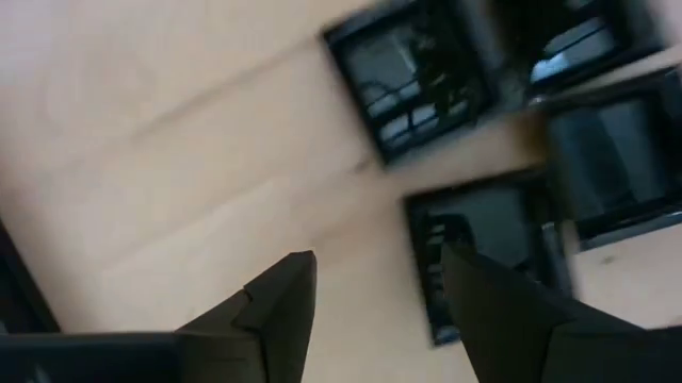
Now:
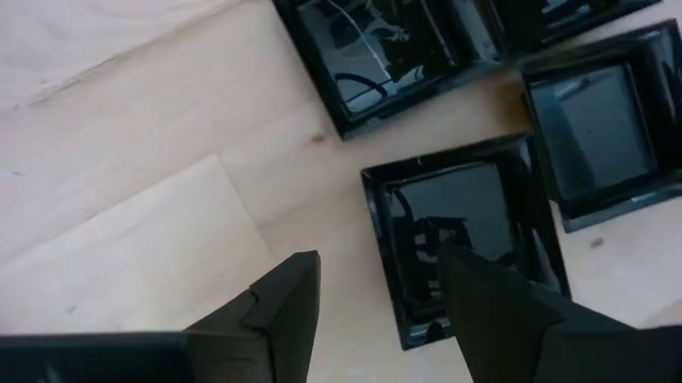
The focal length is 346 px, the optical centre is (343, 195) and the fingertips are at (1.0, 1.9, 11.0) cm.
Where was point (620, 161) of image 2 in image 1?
[633, 186]
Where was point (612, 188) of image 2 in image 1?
[624, 211]
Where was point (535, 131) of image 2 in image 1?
[553, 163]
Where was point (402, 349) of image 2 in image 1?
[428, 348]
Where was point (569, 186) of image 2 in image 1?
[583, 209]
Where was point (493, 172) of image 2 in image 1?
[515, 195]
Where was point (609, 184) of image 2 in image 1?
[620, 207]
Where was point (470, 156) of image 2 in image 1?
[494, 185]
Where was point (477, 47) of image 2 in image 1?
[504, 91]
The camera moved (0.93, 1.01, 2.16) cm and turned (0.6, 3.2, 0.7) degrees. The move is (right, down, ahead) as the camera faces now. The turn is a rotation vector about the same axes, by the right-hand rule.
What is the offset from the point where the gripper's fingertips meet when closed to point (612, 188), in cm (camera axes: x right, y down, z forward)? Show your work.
Same point in image 1: (624, 211)
Lens distortion: small
With the camera's turn undone = (624, 211) rotated by (-0.6, -3.2, -0.7) degrees = (594, 211)
Shift in y = 211 - 188 = 23 px
Pixels from centre = 211 - 195 = 16 px
Depth = (focal length * move down - pixels from centre * move ahead) / shift = (346 * 1.01 - 16 * 2.16) / 23 = (349.46 - 34.56) / 23 = 314.9 / 23 = 13.7 cm
Right of the camera ≈ 10.8 cm
Down from the camera ≈ -0.3 cm
From the fingertips = (right, down, depth) - fingertips = (10.8, -0.3, 13.7) - (1.0, 1.9, 11.0) = (9.8, -2.2, 2.7) cm
If I closed now, would that point be between the fingertips? no
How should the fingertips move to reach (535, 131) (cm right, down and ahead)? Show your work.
Same point in image 1: (553, 163)
Lens distortion: small
With the camera's turn undone = (553, 163) rotated by (-0.6, -3.2, -0.7) degrees = (527, 165)
Shift in y = 165 - 131 = 34 px
Pixels from centre = 165 - 195 = -30 px
Depth = (focal length * move down - pixels from centre * move ahead) / shift = (346 * 1.01 - (-30) * 2.16) / 34 = (349.46 - (-64.8)) / 34 = 414.26 / 34 = 12.2 cm
Right of the camera = (x - centre x) * depth / focal length = (535 - 343) * 12.2 / 346 = 6.8 cm
Down from the camera = (y - centre y) * depth / focal length = (131 - 195) * 12.2 / 346 = -2.3 cm
From the fingertips = (right, down, depth) - fingertips = (6.8, -2.3, 12.2) - (1.0, 1.9, 11.0) = (5.8, -4.2, 1.2) cm
If I closed now, would that point be between the fingertips? no
